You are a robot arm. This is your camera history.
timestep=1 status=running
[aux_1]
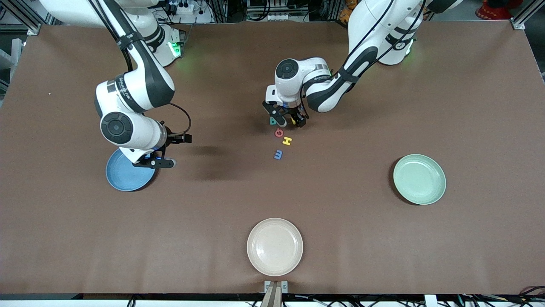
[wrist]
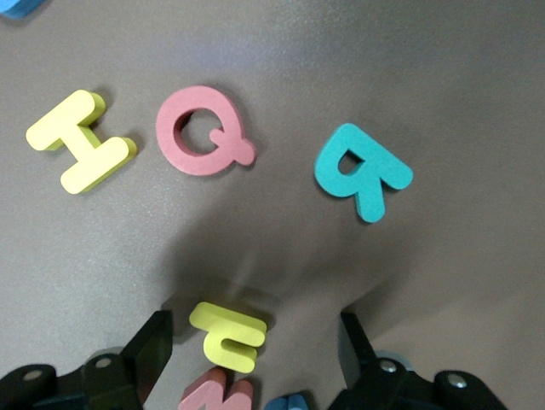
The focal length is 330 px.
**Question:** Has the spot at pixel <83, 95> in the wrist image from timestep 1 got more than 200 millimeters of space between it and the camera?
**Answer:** no

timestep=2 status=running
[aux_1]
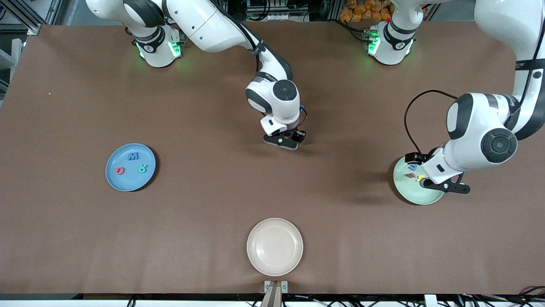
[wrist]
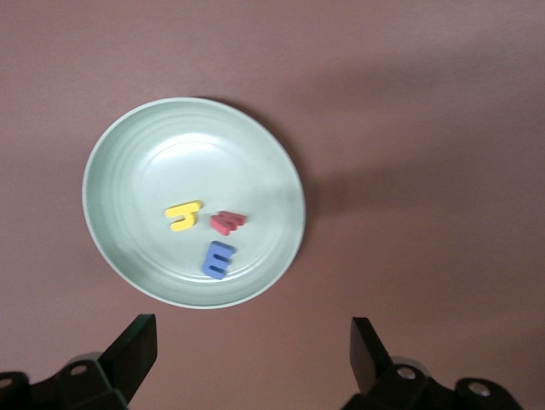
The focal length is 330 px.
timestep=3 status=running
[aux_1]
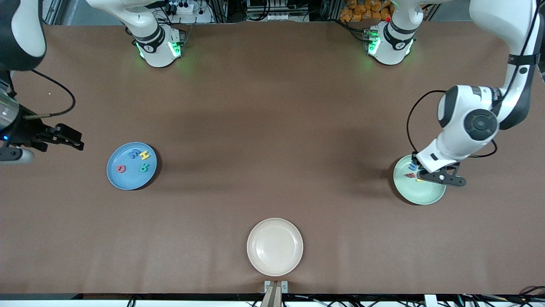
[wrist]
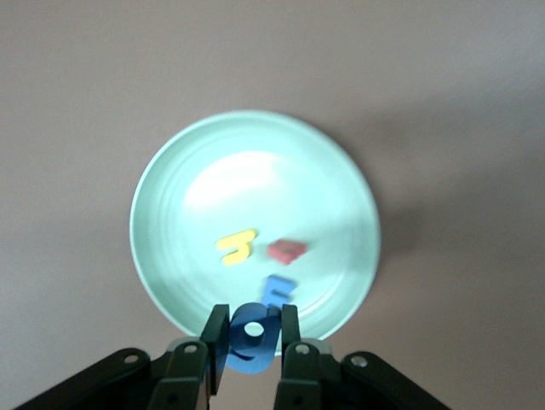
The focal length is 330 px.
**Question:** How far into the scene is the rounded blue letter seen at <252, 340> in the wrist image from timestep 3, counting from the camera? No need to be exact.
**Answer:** Its depth is about 150 millimeters.

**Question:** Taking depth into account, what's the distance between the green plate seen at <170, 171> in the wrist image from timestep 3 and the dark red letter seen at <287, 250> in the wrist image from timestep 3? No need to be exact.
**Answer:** Around 116 millimeters, point to point.

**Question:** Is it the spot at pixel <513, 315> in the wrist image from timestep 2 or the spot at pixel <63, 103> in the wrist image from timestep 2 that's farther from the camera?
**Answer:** The spot at pixel <513, 315> in the wrist image from timestep 2, I'd say.

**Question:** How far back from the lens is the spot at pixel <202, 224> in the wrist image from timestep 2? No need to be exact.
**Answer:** Somewhere near 321 millimeters.

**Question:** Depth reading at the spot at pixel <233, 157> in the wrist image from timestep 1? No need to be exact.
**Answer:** About 125 millimeters.

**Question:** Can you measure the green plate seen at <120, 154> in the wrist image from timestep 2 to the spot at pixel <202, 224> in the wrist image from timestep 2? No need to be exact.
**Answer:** 98 millimeters or so.

